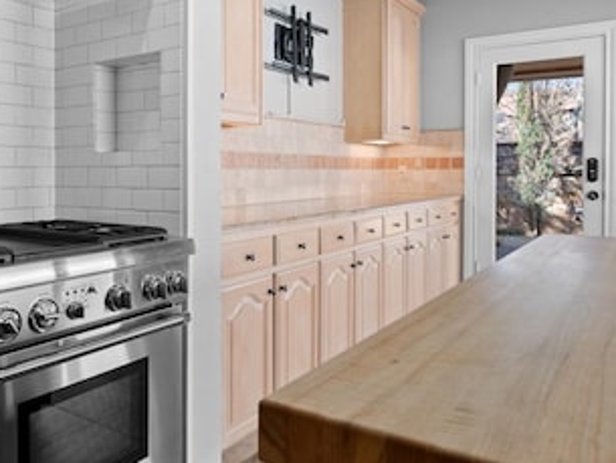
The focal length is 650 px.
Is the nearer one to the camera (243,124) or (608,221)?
(243,124)

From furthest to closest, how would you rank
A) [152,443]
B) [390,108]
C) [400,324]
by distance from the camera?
1. [390,108]
2. [152,443]
3. [400,324]

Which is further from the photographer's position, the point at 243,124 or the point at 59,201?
the point at 243,124

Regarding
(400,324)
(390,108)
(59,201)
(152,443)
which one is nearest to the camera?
(400,324)

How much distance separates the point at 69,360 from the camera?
1.65 m

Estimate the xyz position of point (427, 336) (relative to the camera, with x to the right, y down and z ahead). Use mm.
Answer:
(136, 124, 828)

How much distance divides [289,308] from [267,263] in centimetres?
27

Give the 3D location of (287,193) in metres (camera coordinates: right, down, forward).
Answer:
(-0.14, -0.24, 3.97)

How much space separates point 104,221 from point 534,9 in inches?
152

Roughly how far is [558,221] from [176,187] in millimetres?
3738

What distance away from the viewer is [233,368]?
2.50 meters

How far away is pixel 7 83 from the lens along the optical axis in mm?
2194

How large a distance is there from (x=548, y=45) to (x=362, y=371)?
4.75 m

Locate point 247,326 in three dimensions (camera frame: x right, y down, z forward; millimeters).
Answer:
(-248, 365, 2547)

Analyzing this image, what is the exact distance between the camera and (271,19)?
12.3ft

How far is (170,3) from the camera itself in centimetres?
207

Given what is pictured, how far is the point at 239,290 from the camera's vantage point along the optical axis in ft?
8.10

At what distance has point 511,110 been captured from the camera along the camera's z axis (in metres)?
5.11

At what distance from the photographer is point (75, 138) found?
235 centimetres

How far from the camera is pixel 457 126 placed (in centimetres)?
523

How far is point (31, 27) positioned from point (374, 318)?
7.46ft

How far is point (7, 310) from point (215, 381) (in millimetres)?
975

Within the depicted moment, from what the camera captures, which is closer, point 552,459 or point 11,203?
point 552,459
